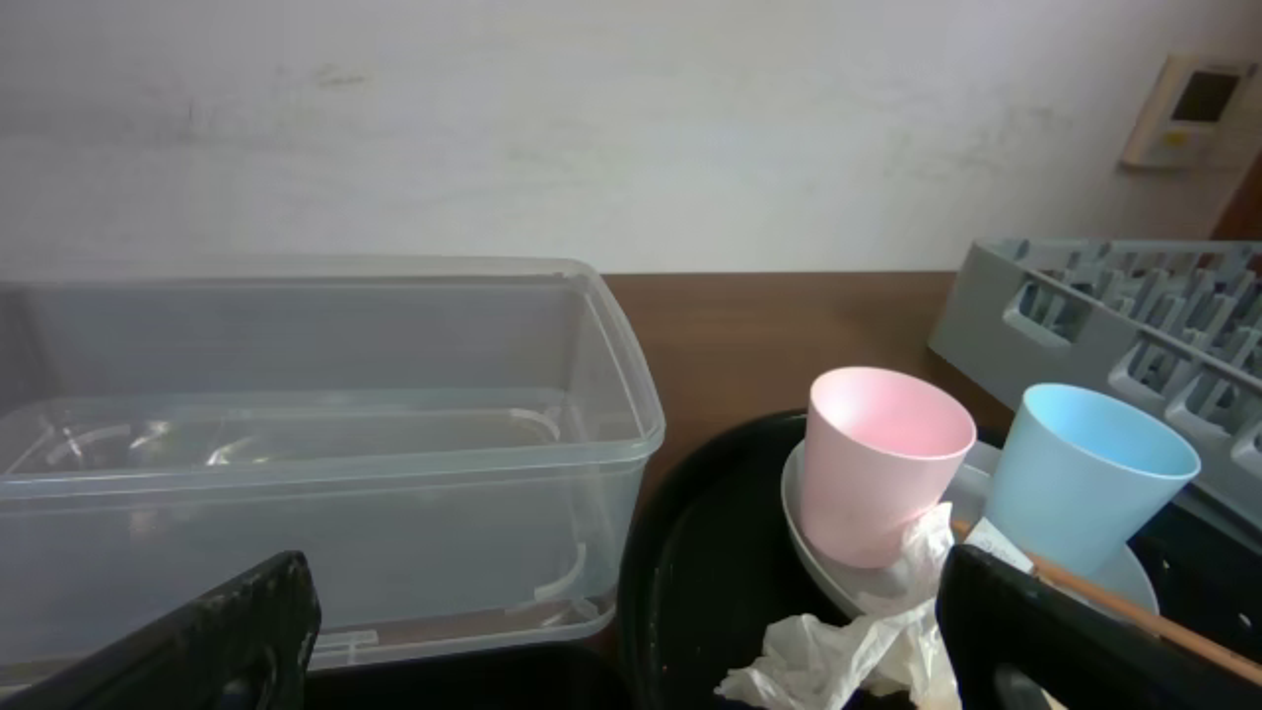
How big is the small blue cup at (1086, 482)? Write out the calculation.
Actual size ≈ 9.6 cm
Edges: (1050, 558), (1125, 402)
Apparent size = √((1125 − 1050)² + (558 − 402)²) = 173 px
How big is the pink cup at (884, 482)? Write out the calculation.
Actual size ≈ 10.1 cm
Edges: (874, 566), (898, 373)
Apparent size = √((898 − 874)² + (566 − 373)²) = 194 px
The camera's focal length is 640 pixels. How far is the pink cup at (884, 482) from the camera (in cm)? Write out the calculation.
Depth = focal length × actual size / apparent size = 640 × 10.1 / 194 = 33.3 cm
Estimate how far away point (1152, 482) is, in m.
0.288
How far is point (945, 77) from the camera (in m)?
0.657
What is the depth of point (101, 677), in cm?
6.0
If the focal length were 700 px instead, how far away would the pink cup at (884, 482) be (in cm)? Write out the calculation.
Depth = focal length × actual size / apparent size = 700 × 10.1 / 194 = 36.4 cm
